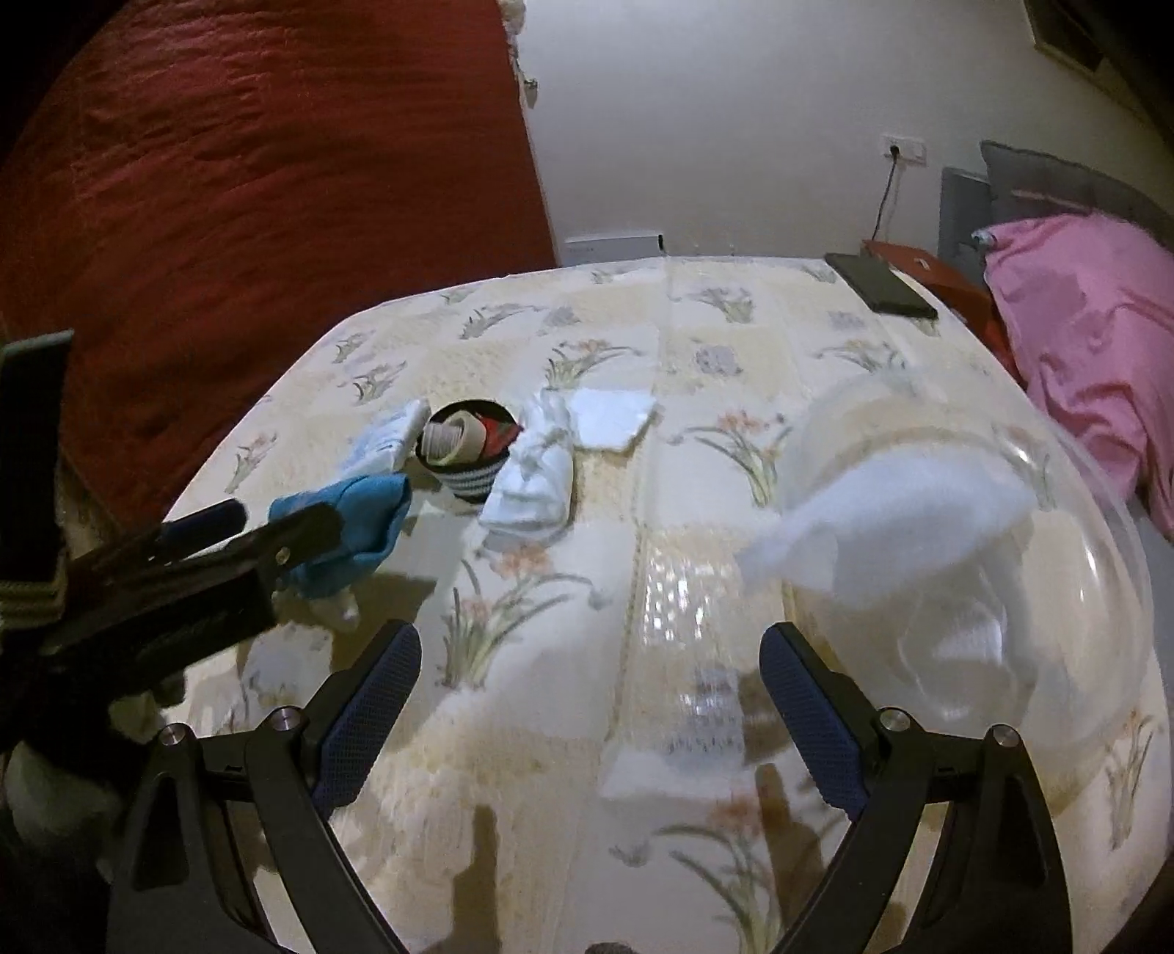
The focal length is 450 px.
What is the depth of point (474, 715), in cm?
16.1
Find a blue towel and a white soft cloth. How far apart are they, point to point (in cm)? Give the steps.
Blue towel: at (373, 505), depth ≈ 18.0 cm
White soft cloth: at (527, 505), depth ≈ 21.3 cm
Gap across the image ≈ 6.5 cm
Depth gap = 21.3 - 18.0 = 3.3 cm
Straight-line distance = √(gap across the image² + depth gap²) = √(6.5² + 3.3²) = 7.3 cm
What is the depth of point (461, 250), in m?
1.101
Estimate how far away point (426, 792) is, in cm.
14.0
